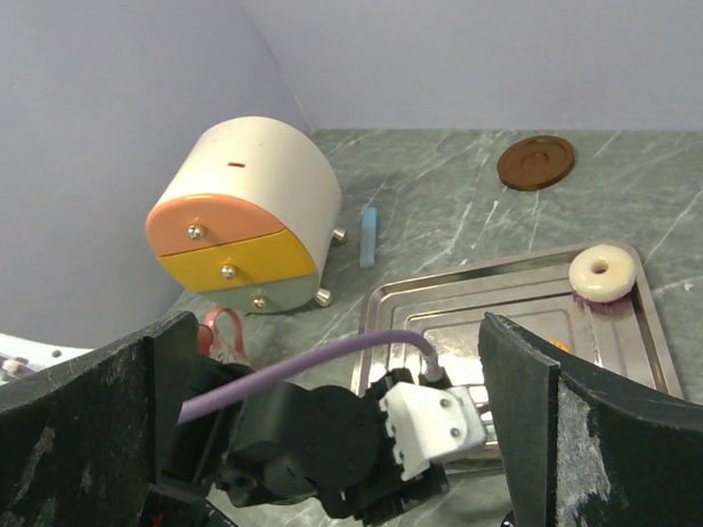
Looking at this photo, what's the depth of point (x=155, y=99)?
856 mm
What is the distance between the camera and point (x=548, y=90)?
738 mm
Which is nearer to the camera, would you say: point (x=546, y=285) or point (x=114, y=262)?
Point (x=546, y=285)
Measure how far point (x=546, y=285) and point (x=691, y=197) are from each other.
205 mm
What's the camera's distance to point (x=691, y=197)?
592 mm
distance from point (x=548, y=90) to point (x=430, y=289)?
354 mm
